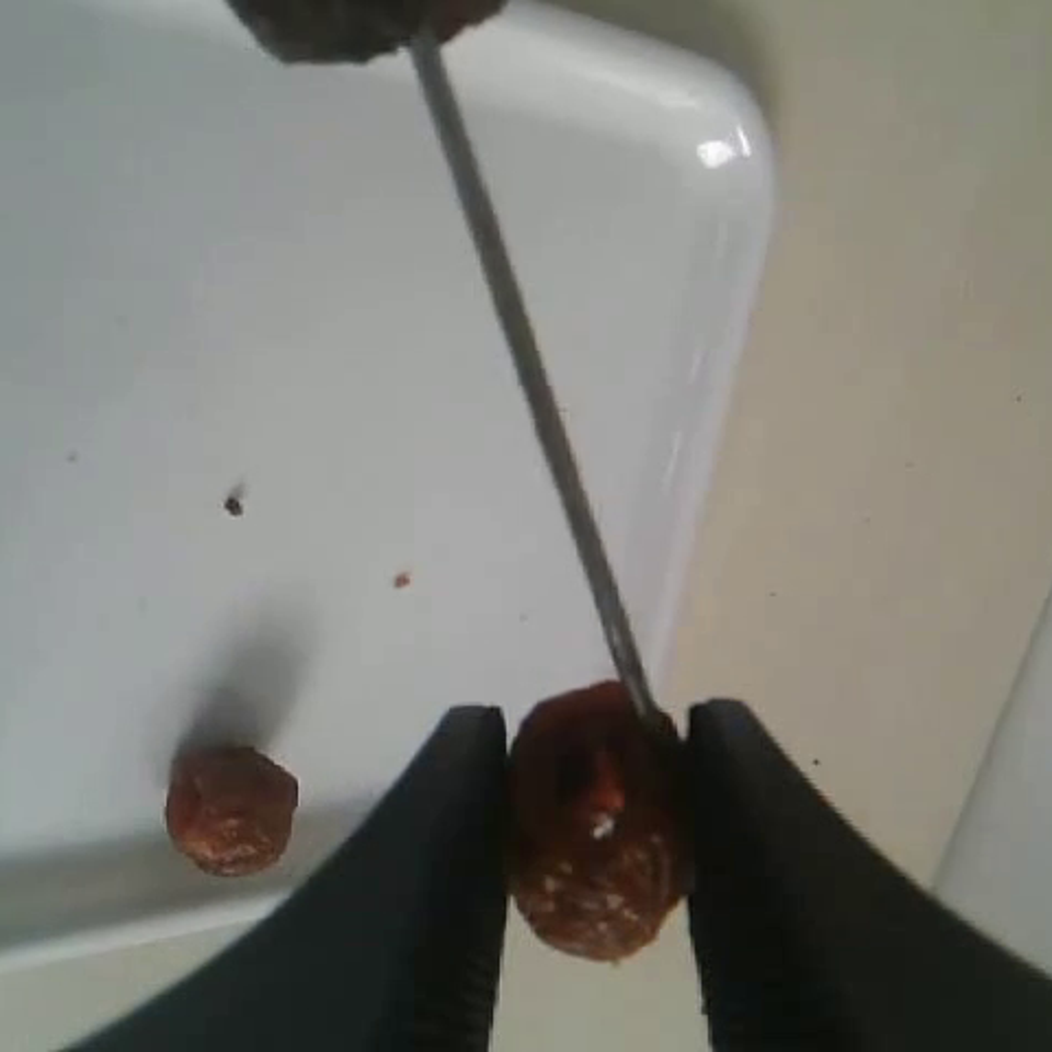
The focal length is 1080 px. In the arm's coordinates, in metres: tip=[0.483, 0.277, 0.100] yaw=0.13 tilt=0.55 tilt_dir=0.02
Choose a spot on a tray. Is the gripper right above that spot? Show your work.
Tray: at (187, 286)
Going straight down, the gripper lands at: (600, 785)
Error right in the image ≈ -0.013 m
Error up in the image ≈ 0.032 m
Image right, in the arm's axes = (cos(yaw), sin(yaw)) = (cos(0.13), sin(0.13)) = (0.992, 0.130)
Image up, in the arm's axes = (-sin(yaw), cos(yaw)) = (-0.130, 0.992)
Move = error right × image right + error up × image up = -0.013 × (0.992, 0.130) + 0.032 × (-0.130, 0.992) = (-0.017, 0.030) m
Target = tip + move = (0.483, 0.277) + (-0.017, 0.030) = (0.466, 0.307) m
Length of the move = √((-0.017)² + 0.030²) = 0.034 m
Lined up (within 0.02 m)? 0.034 ≥ 0.02, so no
